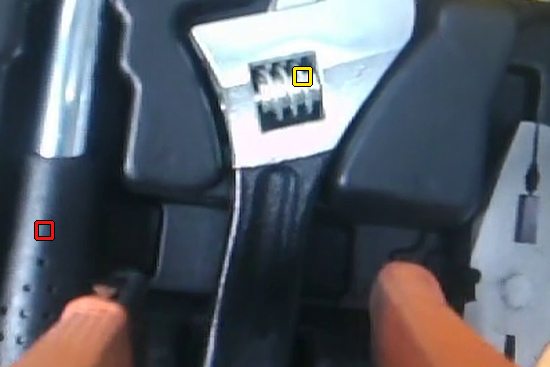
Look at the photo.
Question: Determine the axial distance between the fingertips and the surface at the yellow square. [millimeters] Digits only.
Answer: 11

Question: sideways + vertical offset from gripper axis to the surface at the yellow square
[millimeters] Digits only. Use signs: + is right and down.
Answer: (+7, -42)

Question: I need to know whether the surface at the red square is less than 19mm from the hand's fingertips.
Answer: No.

